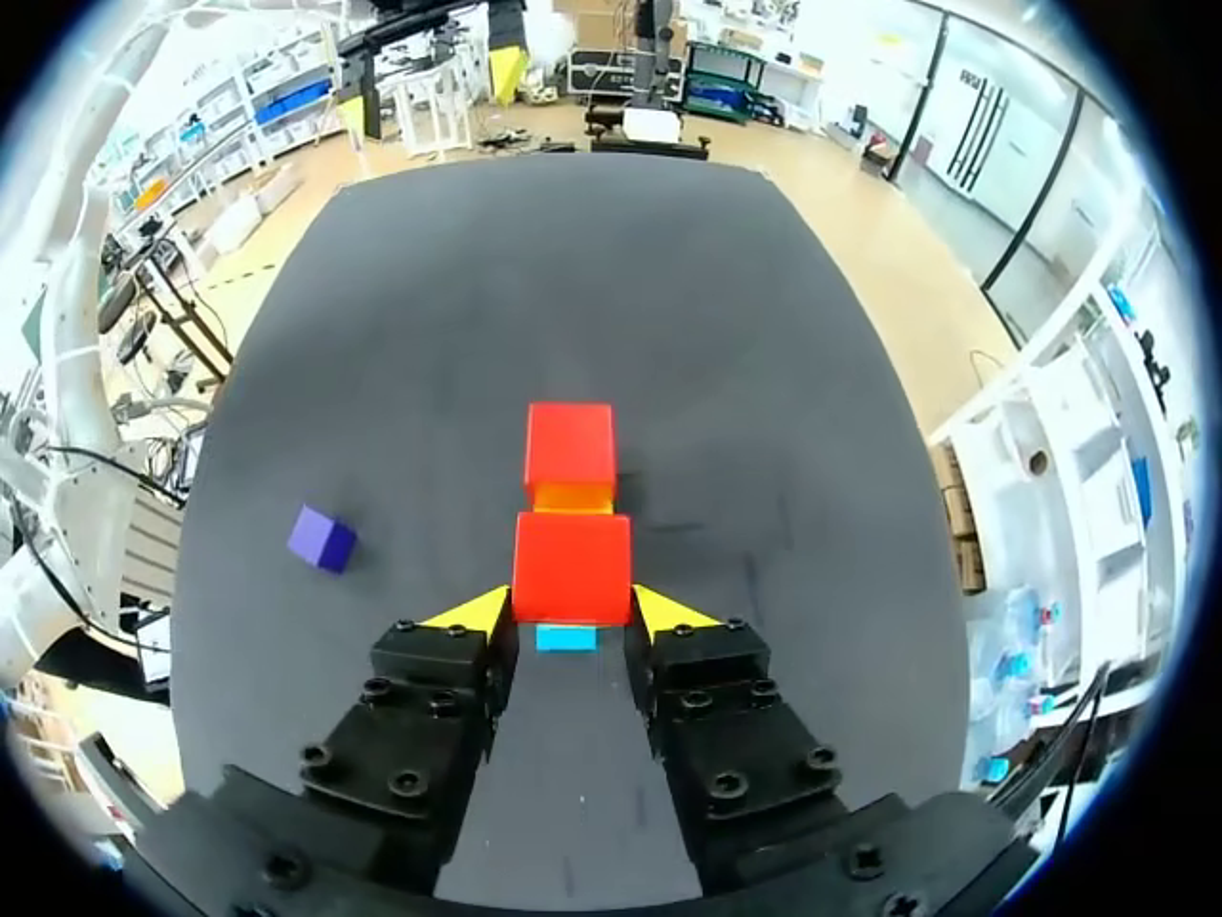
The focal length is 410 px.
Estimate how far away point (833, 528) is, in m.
0.242
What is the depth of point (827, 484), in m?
0.257
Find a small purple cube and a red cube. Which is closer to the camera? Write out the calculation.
Small purple cube: pixel (319, 539), depth ≈ 19.9 cm
Red cube: pixel (569, 554), depth ≈ 9.9 cm
Depths: 9.9 < 19.9
Closer to the camera: red cube
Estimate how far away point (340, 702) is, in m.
0.180
